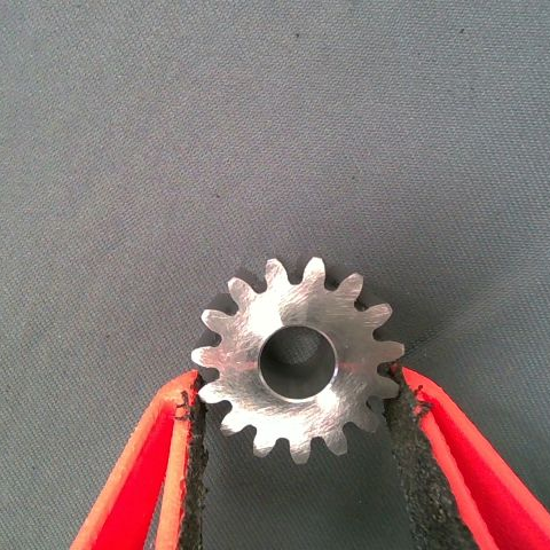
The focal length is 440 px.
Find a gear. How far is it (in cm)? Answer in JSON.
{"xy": [305, 304], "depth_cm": 8.4}
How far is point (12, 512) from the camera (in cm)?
11.6
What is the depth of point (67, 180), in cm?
10.8
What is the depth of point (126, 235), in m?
0.11
